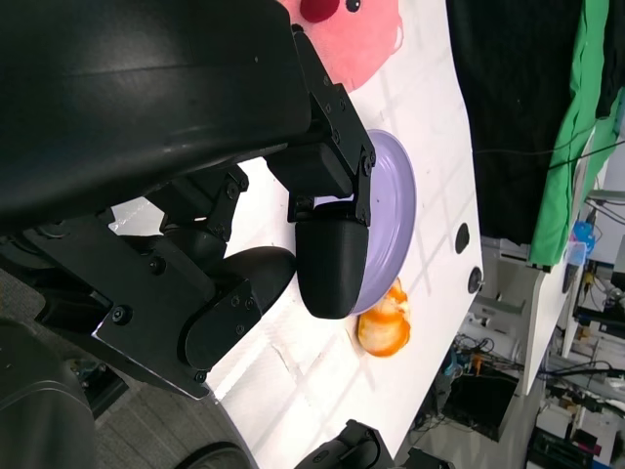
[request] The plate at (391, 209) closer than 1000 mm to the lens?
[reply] yep
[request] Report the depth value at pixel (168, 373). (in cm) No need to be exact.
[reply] 8 cm, roughly.
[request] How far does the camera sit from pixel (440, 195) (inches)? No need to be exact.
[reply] It's 23 in away.
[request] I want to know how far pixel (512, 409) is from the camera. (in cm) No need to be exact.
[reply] Maybe 209 cm.
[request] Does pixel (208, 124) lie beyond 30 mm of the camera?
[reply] yep
